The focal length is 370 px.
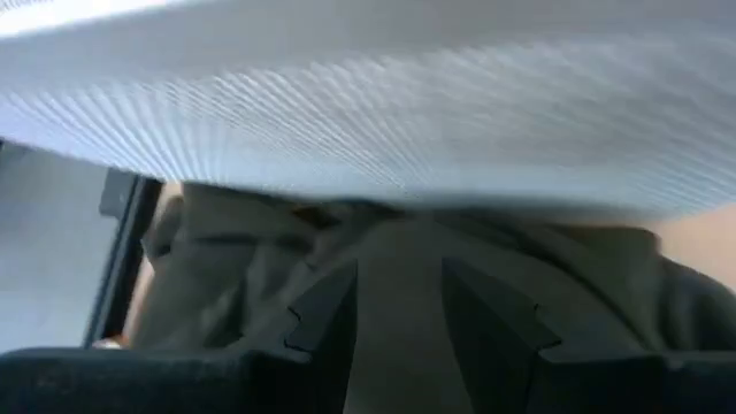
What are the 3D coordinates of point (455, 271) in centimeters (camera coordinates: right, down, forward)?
(2.1, 1.5, 9.3)

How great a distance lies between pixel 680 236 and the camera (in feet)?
0.675

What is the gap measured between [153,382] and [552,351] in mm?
53

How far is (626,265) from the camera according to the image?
18.0cm

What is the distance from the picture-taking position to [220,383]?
0.034 metres

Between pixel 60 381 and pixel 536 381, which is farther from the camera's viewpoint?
pixel 536 381

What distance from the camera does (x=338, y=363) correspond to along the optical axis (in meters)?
0.073

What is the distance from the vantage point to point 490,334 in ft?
0.245

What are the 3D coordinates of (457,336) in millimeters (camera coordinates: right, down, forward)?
(22, 32, 94)

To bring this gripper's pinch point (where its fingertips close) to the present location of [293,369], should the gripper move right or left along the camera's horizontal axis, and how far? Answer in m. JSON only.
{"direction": "left", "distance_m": 0.019}

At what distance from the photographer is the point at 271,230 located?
243 millimetres

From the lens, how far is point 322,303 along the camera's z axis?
0.074 m

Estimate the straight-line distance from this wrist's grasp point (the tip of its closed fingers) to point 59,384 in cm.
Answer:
8.5

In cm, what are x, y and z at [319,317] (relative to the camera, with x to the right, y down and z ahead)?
(-0.9, 1.9, 6.7)

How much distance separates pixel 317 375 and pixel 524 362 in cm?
3.5

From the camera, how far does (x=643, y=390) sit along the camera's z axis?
3.9 centimetres

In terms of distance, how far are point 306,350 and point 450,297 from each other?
52mm

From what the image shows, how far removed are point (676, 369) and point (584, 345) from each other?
24mm

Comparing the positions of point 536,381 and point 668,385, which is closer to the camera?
point 668,385

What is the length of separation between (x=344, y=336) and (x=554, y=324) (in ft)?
0.134

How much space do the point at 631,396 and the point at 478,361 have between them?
0.137 feet

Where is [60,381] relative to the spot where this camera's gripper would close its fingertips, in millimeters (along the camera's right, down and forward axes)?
(-39, -3, -75)

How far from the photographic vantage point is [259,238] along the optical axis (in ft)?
0.799
